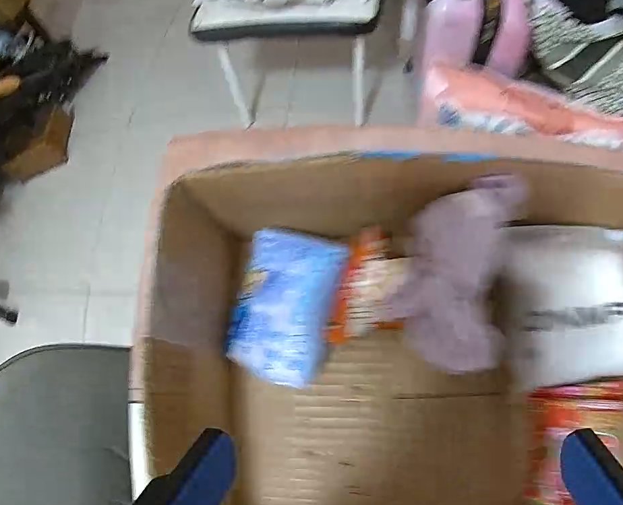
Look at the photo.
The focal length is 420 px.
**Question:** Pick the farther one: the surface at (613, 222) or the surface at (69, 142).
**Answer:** the surface at (69, 142)

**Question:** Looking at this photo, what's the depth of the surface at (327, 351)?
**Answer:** 29.8 cm

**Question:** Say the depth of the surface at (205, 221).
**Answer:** 27.6 cm

